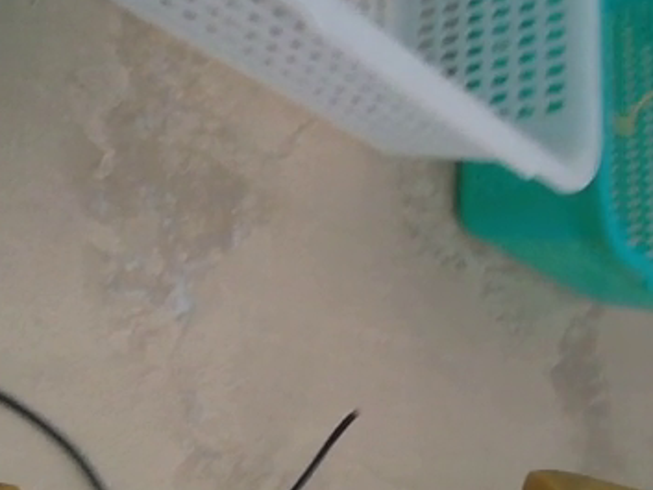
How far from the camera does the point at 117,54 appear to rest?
28.4 cm

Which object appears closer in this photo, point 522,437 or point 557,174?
point 557,174

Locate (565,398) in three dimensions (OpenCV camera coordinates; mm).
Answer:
(171, 111, 537)

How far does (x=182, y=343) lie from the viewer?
289 millimetres

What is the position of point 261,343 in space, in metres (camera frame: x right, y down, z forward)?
(-0.029, 0.044, 0.322)

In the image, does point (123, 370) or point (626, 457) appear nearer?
point (123, 370)

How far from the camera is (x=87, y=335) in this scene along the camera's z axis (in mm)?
258

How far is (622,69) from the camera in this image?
0.64 meters

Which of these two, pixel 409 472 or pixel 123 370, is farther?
pixel 409 472

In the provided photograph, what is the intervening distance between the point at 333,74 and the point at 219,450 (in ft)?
0.52

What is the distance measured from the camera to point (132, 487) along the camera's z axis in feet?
0.86

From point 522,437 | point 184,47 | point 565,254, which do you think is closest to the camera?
point 184,47

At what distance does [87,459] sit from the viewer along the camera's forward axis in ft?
0.82

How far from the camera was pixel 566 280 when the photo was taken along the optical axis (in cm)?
51.6

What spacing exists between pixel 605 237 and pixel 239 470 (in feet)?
0.68

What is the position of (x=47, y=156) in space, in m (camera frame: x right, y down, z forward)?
(-0.102, -0.032, 0.255)

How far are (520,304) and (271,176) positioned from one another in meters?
0.24

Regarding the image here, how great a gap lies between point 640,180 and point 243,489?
44.0cm

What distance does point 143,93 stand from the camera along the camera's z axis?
29.1cm

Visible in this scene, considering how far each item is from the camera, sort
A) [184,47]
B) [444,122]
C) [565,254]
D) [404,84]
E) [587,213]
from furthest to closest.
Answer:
[565,254] → [587,213] → [184,47] → [444,122] → [404,84]

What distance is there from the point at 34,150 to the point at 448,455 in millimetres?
287

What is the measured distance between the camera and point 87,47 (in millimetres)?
274

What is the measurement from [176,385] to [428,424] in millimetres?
175
